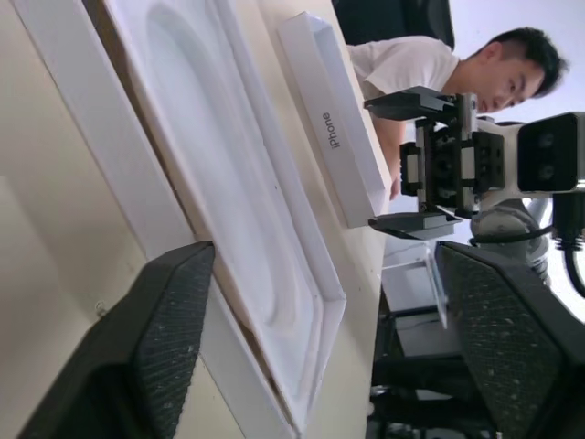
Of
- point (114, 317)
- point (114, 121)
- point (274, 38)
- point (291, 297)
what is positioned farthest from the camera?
point (274, 38)

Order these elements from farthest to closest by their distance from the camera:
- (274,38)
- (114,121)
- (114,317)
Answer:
(274,38)
(114,121)
(114,317)

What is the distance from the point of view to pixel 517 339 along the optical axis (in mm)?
66

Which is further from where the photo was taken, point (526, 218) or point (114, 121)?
point (526, 218)

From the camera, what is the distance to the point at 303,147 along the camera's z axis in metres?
0.298

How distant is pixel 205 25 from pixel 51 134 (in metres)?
0.098

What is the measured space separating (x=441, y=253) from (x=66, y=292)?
101 millimetres

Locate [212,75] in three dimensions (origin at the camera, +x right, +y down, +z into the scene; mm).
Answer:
(-37, -66, 161)

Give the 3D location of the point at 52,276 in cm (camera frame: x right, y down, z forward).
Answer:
(-6.0, 1.4, 8.8)

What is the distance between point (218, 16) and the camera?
7.06 inches

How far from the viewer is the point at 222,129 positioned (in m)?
0.157

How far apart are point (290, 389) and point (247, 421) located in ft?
0.063

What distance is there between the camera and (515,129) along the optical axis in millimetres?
218

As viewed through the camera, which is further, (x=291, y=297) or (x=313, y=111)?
(x=313, y=111)

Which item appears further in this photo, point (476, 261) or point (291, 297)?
point (291, 297)

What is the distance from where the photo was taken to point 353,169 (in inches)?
13.23

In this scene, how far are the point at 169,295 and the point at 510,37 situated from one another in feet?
3.783

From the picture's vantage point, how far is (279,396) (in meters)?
0.122

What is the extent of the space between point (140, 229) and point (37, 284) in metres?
0.029

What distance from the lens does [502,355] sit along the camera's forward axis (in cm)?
7.0

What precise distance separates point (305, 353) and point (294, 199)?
0.271 ft

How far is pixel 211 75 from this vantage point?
6.29 inches

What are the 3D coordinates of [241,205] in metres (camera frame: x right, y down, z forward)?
(-0.023, -0.007, 0.154)
